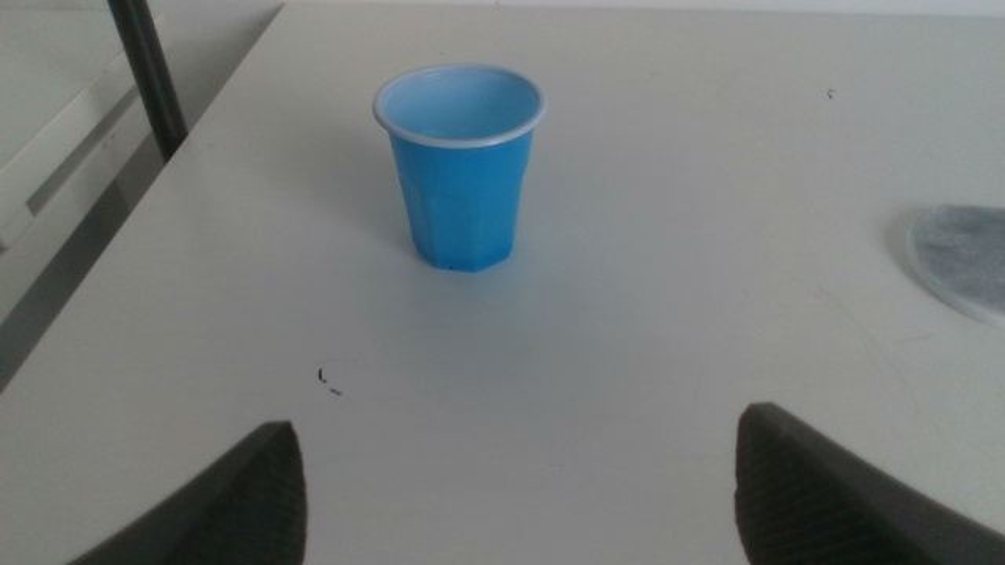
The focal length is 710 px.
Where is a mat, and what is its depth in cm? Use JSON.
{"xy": [960, 258], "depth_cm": 34.4}
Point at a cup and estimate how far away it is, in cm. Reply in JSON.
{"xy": [457, 165], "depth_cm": 29.5}
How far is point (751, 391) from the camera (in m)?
0.289
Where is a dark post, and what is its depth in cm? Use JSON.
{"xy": [149, 71], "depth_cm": 40.7}
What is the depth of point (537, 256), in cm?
35.5
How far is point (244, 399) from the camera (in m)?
0.285
